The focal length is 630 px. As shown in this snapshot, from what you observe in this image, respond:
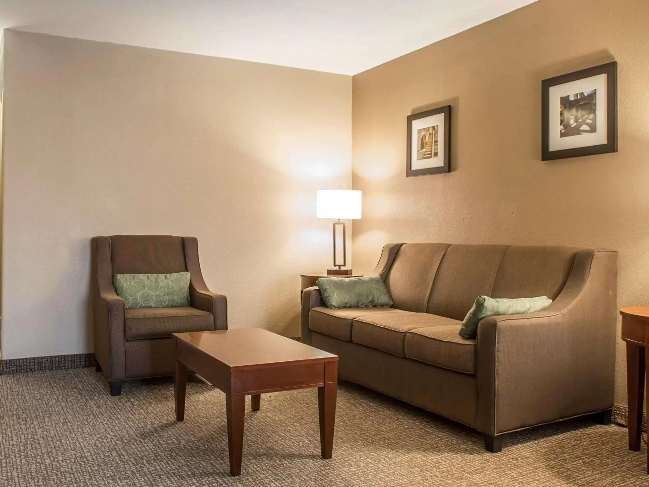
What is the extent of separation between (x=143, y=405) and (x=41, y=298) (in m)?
1.48

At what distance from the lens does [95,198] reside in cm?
477

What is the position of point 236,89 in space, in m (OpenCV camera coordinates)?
(-0.74, -1.29, 5.32)

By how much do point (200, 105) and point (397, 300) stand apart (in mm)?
2275

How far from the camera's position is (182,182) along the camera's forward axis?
5.08 meters

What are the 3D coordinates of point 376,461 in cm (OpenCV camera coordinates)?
(23, 96, 277)

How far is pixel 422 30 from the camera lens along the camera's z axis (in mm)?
4459

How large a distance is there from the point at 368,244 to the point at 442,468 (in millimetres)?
3042

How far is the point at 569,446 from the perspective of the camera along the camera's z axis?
117 inches

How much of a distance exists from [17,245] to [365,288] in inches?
97.7

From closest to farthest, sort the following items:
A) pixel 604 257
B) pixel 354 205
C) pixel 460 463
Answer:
pixel 460 463, pixel 604 257, pixel 354 205

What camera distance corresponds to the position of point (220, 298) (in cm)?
421

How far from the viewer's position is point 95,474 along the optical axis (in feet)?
8.55

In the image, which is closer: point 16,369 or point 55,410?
point 55,410

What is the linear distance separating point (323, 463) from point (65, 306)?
2.76 m

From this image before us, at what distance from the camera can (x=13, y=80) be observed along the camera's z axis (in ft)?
14.8

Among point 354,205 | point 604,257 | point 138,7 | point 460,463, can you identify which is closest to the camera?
point 460,463

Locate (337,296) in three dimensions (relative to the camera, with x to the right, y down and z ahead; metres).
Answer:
(0.09, 0.36, 4.30)

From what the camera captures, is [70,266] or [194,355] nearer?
[194,355]

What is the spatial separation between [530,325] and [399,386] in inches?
35.0

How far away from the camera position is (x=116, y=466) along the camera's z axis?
2.70 meters

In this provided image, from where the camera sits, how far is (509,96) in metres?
4.09

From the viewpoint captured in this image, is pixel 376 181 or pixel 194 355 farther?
pixel 376 181
